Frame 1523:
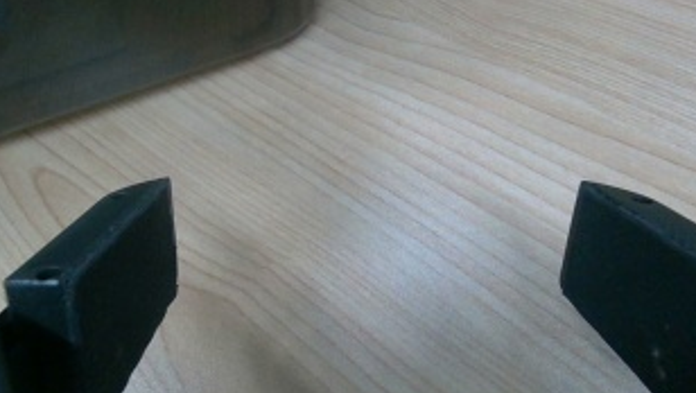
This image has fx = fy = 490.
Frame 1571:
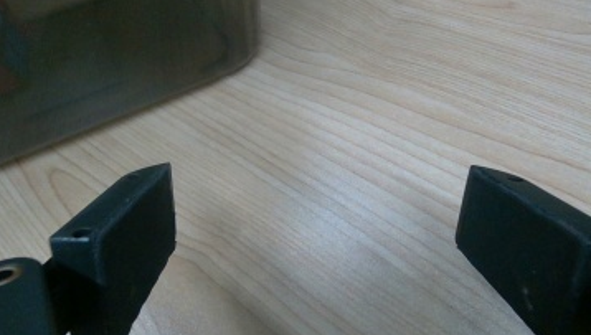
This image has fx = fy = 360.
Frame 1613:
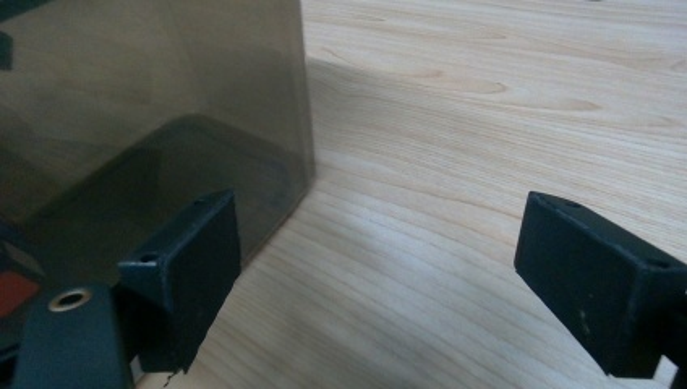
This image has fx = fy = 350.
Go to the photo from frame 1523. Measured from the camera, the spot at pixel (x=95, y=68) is 0.15 m away.
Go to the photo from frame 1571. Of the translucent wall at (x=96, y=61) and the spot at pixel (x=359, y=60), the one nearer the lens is the translucent wall at (x=96, y=61).
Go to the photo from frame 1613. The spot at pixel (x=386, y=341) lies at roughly 0.13 m from the camera.
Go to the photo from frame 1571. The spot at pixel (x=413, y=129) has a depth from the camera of 0.16 m.
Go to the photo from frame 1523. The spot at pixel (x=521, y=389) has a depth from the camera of 0.12 m.
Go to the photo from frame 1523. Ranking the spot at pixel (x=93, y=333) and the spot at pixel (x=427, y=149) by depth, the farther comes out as the spot at pixel (x=427, y=149).
